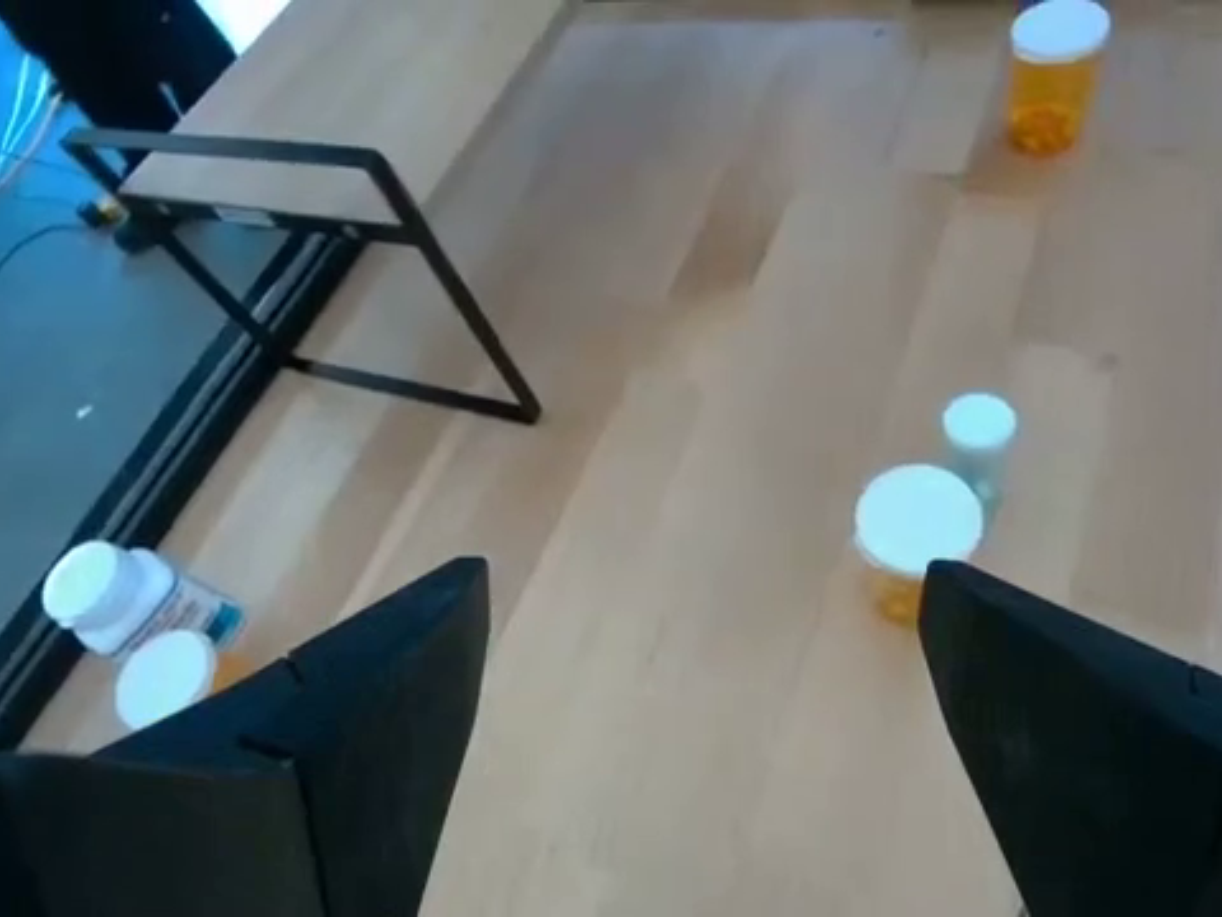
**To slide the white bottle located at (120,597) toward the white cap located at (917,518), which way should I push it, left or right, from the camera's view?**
right

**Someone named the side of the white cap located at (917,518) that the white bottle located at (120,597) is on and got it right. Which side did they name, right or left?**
left

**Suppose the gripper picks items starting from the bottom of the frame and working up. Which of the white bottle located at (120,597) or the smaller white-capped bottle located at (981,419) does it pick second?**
the smaller white-capped bottle

